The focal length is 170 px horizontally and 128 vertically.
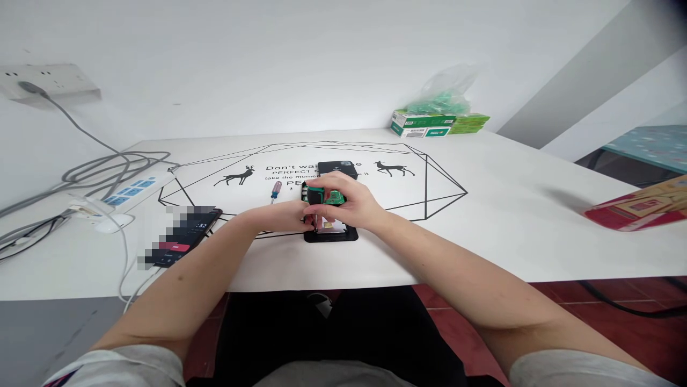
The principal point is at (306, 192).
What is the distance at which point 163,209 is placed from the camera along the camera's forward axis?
464mm

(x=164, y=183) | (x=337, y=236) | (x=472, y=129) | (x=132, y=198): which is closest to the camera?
(x=337, y=236)

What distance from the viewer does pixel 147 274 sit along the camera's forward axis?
0.298 m

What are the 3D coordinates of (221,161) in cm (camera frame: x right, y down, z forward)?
(-30.9, -14.9, 61.2)

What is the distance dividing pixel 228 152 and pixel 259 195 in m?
0.360

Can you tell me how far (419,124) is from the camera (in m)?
0.656

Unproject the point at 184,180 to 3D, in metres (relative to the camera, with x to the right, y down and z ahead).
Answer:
(-0.377, -0.047, 0.520)

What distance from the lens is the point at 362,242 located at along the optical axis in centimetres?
32.1

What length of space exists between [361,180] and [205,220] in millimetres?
418

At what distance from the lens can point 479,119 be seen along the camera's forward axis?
669mm

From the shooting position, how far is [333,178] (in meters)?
0.206

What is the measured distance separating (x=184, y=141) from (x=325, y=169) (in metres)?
0.689

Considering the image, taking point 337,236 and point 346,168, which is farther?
point 346,168

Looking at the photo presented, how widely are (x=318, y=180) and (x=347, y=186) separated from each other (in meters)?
0.036

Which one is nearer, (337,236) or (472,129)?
(337,236)

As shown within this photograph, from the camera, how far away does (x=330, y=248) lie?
1.031 feet

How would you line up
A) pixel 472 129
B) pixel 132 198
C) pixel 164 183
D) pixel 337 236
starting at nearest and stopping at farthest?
pixel 337 236 → pixel 132 198 → pixel 164 183 → pixel 472 129

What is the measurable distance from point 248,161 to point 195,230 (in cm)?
35.3

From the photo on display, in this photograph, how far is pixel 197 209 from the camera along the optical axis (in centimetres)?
39.0

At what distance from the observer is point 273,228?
276 millimetres

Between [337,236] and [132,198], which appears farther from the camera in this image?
[132,198]

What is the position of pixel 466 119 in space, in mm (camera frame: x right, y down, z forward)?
(630, -379, 665)

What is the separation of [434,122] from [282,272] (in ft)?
2.769
